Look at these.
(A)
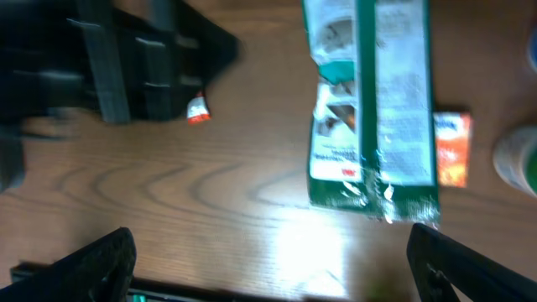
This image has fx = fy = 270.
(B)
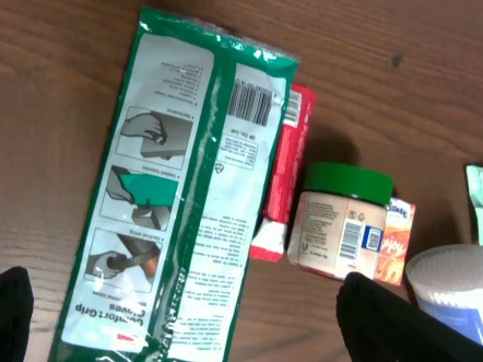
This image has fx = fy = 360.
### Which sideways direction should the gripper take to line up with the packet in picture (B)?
left

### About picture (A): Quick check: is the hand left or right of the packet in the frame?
left

